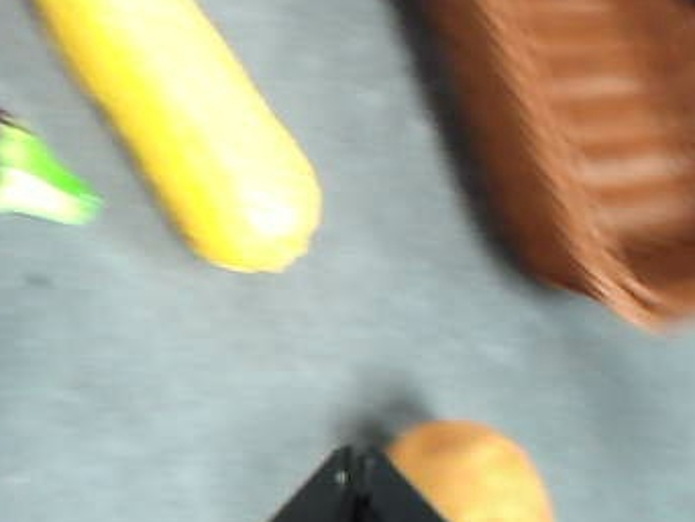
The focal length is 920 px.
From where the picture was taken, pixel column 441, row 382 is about thirty-six centimetres away.
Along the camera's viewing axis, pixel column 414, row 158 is thirty-nine centimetres out.
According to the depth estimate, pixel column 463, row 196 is forty centimetres from the camera.
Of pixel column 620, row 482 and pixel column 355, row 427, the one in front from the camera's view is pixel column 355, row 427.
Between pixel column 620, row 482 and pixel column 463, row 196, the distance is fourteen centimetres.
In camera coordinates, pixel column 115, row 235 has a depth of thirty centimetres.
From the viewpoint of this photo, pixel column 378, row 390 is thirty-four centimetres away.
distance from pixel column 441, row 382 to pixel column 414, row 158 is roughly ten centimetres
